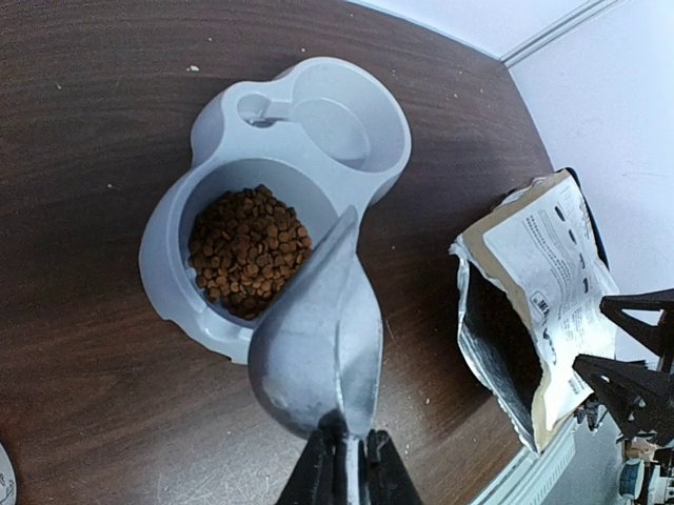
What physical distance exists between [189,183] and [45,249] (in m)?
0.12

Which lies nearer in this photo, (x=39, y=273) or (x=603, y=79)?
(x=39, y=273)

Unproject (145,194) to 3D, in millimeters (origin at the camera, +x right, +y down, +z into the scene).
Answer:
(-152, -52, 236)

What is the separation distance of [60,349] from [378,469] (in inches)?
8.90

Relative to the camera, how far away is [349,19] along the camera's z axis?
426mm

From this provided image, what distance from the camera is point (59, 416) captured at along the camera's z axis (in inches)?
6.55

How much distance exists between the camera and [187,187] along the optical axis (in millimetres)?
206

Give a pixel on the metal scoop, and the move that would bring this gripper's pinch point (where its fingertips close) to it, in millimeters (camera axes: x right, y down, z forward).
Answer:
[316, 337], offset (-9, -34, -2)

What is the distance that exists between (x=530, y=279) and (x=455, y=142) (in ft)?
0.86

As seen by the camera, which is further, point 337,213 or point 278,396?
point 337,213

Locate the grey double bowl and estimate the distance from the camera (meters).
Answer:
[169, 226], 0.195 meters

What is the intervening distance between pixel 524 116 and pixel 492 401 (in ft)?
2.05

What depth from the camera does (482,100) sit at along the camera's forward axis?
576mm

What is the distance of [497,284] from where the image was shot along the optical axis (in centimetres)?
27.0

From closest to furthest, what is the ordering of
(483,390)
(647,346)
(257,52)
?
(647,346) → (257,52) → (483,390)

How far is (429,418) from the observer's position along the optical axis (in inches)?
13.11

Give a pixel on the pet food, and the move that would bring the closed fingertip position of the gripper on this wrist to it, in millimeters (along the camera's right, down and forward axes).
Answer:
(248, 253), offset (-71, -60, 152)

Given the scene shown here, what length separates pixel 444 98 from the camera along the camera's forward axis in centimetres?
49.9

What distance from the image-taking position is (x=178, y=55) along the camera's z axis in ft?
0.90

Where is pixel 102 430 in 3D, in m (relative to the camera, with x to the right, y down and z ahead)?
(-0.163, 0.112, 0.181)
